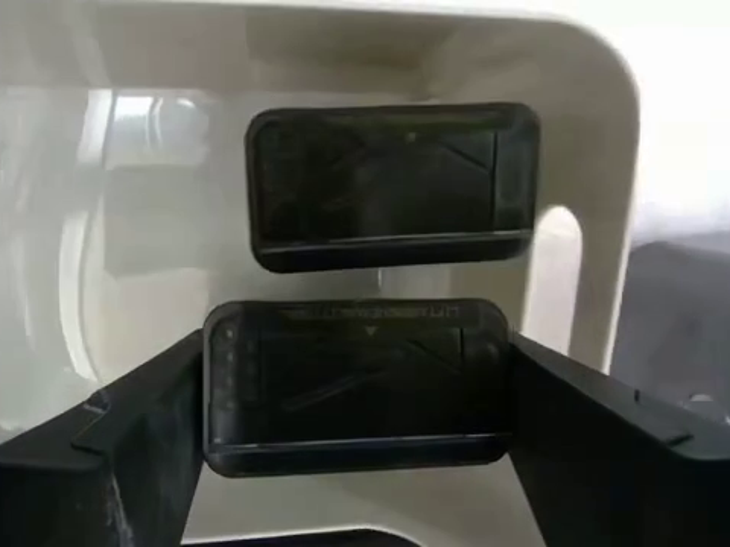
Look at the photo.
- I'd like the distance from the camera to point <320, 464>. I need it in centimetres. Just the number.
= 8.7
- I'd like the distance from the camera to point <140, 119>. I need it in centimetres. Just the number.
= 15.7
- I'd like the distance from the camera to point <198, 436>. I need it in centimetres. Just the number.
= 8.6
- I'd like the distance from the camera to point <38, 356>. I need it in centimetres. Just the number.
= 16.7
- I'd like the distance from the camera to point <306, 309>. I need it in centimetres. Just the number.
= 8.9
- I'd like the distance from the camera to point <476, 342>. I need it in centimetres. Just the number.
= 9.3
